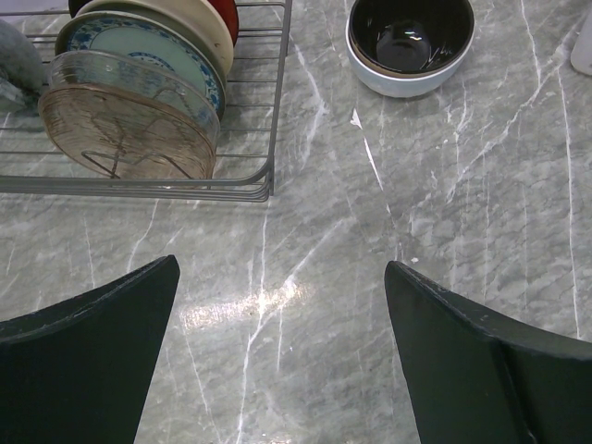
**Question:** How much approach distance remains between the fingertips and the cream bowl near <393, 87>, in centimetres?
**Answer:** Roughly 24cm ahead of the tips.

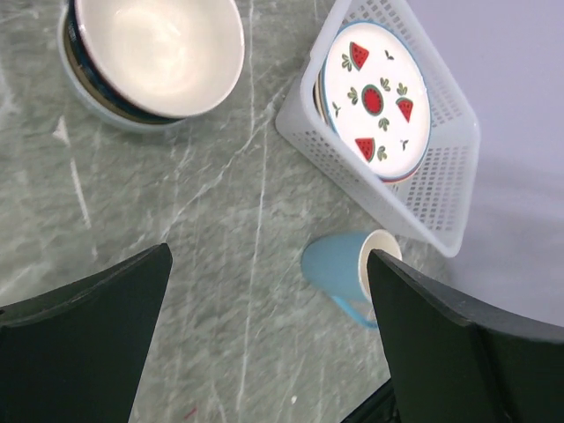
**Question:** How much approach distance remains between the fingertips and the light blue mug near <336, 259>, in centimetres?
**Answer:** Roughly 13cm ahead of the tips.

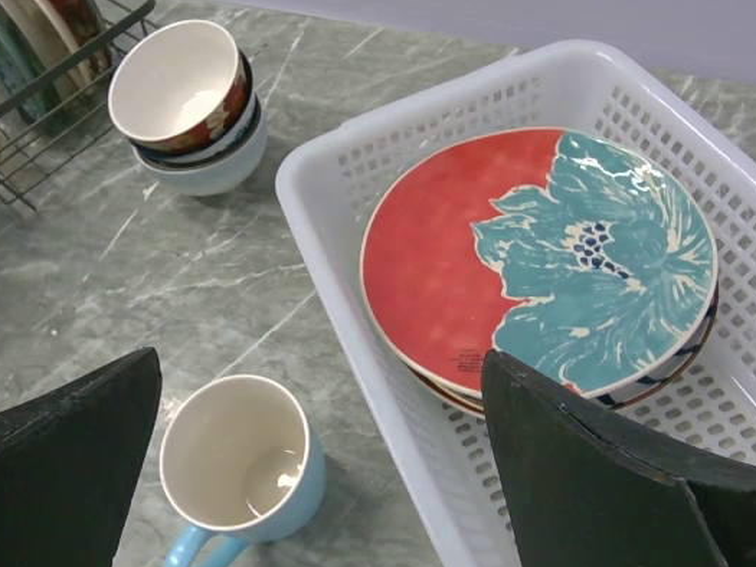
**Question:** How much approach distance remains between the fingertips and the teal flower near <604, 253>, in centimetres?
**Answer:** Roughly 17cm ahead of the tips.

